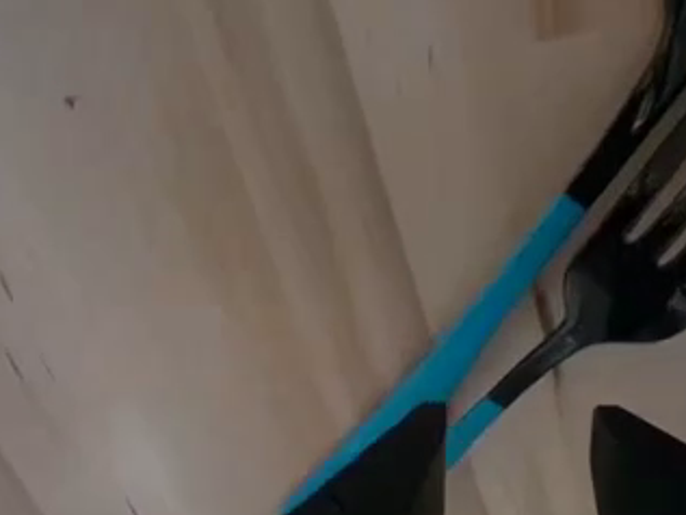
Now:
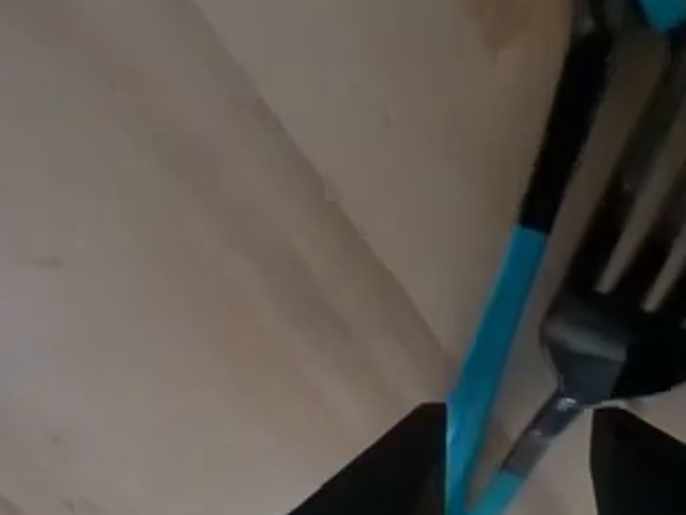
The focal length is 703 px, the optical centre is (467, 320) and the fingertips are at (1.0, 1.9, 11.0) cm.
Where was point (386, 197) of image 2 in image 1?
[419, 139]
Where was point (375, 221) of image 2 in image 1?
[401, 158]
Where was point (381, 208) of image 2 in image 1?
[411, 148]
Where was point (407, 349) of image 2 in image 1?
[391, 278]
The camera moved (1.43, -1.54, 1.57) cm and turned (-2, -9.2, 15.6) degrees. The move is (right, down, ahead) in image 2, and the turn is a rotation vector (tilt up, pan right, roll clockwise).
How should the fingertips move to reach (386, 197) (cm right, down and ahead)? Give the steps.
In image 1: (419, 139)
Lens distortion: small
Corrected for the turn = (419, 139) rotated by (2, 9.2, -15.6) degrees = (480, 118)
Shift in x = 480 - 386 = 94 px
Pixels from centre = 480 - 467 = 13 px
Depth = (focal length * move right - pixels from centre * move ahead) / shift = (703 * 1.43 - 13 * 1.57) / 94 = (1005.29 - 20.41) / 94 = 984.88 / 94 = 10.5 cm
Right of the camera = (x - centre x) * depth / focal length = (386 - 467) * 10.5 / 703 = -1.2 cm
Down from the camera = (y - centre y) * depth / focal length = (197 - 320) * 10.5 / 703 = -1.8 cm
Offset = (right, down, depth) - fingertips = (-1.2, -1.8, 10.5) - (1.0, 1.9, 11.0) = (-2.2, -3.7, -0.5) cm
Is that point where the fingertips would close? no
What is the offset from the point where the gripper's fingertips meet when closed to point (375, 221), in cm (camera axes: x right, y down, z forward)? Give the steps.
In image 1: (401, 158)
Lens distortion: small
Corrected for the turn = (401, 158) rotated by (2, 9.2, -15.6) degrees = (468, 142)
Shift in x = 468 - 375 = 93 px
Pixels from centre = 468 - 467 = 1 px
Depth = (focal length * move right - pixels from centre * move ahead) / shift = (703 * 1.43 - 1 * 1.57) / 93 = (1005.29 - 1.57) / 93 = 1003.72 / 93 = 10.8 cm
Right of the camera = (x - centre x) * depth / focal length = (375 - 467) * 10.8 / 703 = -1.4 cm
Down from the camera = (y - centre y) * depth / focal length = (221 - 320) * 10.8 / 703 = -1.5 cm
Offset = (right, down, depth) - fingertips = (-1.4, -1.5, 10.8) - (1.0, 1.9, 11.0) = (-2.4, -3.4, -0.2) cm
Is that point where the fingertips would close? no
